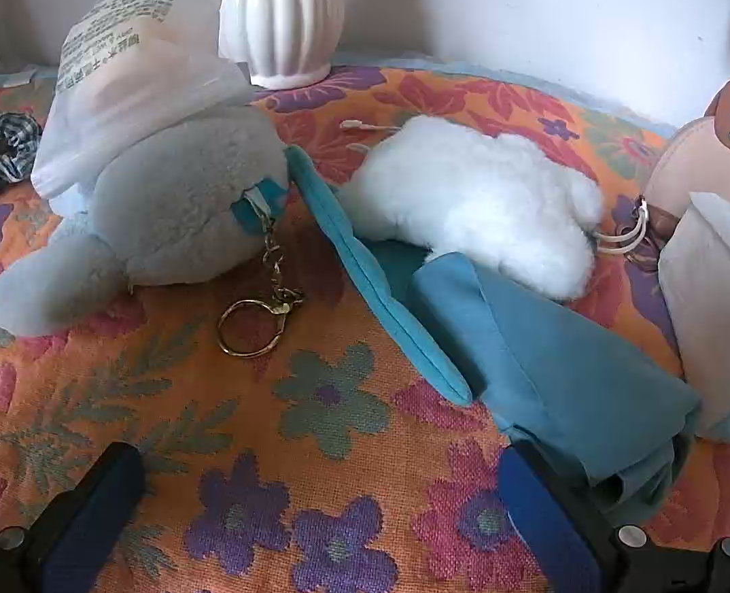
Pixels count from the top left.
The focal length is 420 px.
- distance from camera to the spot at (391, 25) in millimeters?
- 314 millimetres
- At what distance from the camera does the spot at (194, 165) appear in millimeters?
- 98 millimetres
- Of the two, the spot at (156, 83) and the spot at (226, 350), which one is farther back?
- the spot at (226, 350)
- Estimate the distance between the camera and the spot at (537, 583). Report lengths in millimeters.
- 86 millimetres
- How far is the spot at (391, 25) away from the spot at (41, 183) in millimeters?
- 318 millimetres
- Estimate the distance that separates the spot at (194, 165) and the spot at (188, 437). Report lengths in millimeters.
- 74 millimetres
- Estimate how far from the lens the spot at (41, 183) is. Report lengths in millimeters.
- 105 millimetres
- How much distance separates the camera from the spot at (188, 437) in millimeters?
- 104 millimetres
